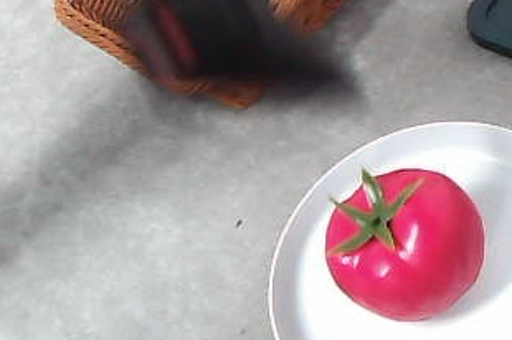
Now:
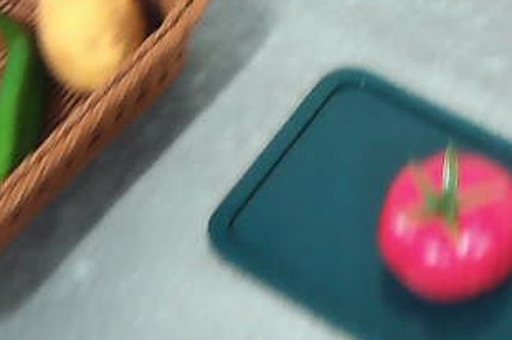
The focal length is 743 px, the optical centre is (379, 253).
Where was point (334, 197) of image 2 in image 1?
out of view
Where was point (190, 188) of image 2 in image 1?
out of view
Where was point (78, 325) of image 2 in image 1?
[358, 105]
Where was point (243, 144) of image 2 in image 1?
out of view
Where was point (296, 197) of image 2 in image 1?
out of view
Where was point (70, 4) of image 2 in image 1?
out of view
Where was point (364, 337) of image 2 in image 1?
out of view
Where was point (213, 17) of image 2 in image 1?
out of view
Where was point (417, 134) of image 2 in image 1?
out of view
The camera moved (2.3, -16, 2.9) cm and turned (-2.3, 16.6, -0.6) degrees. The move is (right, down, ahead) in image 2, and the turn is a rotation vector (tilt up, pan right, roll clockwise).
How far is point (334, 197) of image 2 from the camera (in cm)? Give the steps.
In image 1: out of view, so can't triangulate
Depth by eye ≈ 45.7 cm
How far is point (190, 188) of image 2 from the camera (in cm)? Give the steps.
In image 1: out of view, so can't triangulate
Depth by eye ≈ 46.6 cm
